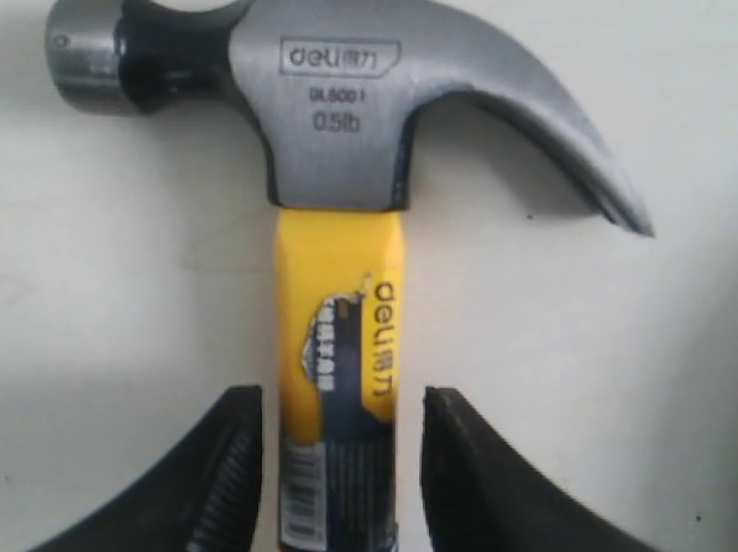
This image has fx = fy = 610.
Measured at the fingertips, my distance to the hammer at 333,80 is 6.6 centimeters.
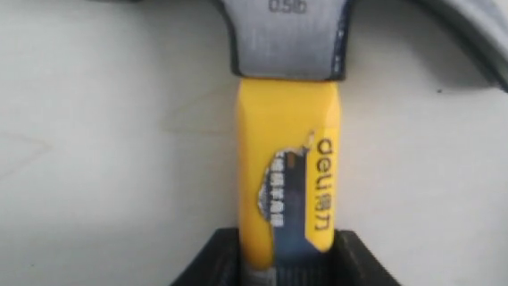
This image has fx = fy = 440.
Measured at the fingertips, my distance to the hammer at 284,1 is 6.9 centimeters.
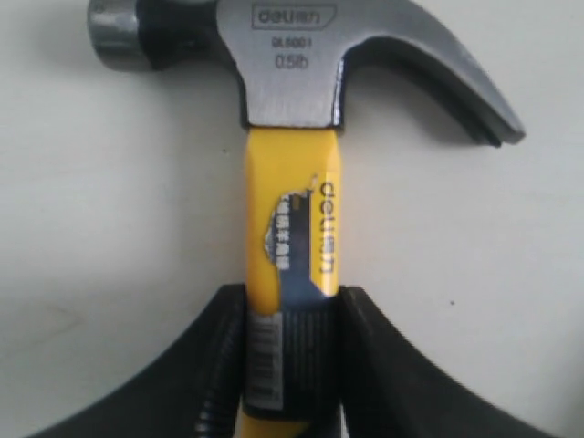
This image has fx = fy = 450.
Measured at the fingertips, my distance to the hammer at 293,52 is 6.7 centimeters.
